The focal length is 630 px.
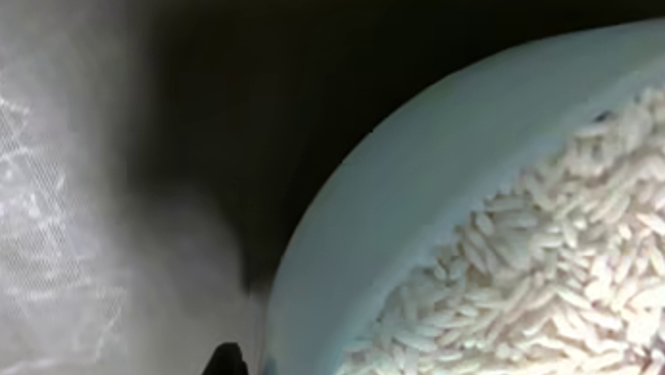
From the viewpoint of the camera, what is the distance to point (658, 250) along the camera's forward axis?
0.112 metres

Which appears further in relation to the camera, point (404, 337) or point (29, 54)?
point (404, 337)

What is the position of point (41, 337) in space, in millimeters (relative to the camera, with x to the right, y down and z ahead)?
(-51, 27, 105)

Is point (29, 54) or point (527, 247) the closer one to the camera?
point (29, 54)

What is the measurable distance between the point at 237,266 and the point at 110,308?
0.077ft

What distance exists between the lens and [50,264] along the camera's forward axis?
0.100m

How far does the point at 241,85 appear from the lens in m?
0.094

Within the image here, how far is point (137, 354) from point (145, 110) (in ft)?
0.151

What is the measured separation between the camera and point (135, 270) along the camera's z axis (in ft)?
0.338

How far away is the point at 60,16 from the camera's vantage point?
8.4 centimetres

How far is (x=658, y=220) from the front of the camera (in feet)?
0.361

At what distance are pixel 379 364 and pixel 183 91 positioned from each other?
55mm

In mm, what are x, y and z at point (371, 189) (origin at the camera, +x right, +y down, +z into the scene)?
(5, 0, 92)

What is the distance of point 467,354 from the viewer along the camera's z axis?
0.109m

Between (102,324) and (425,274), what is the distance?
0.183 feet

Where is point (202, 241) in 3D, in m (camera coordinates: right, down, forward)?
(-0.022, 0.009, 0.103)

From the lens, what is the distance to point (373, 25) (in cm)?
9.5

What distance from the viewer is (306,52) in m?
0.094

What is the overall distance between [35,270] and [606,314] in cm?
9.6
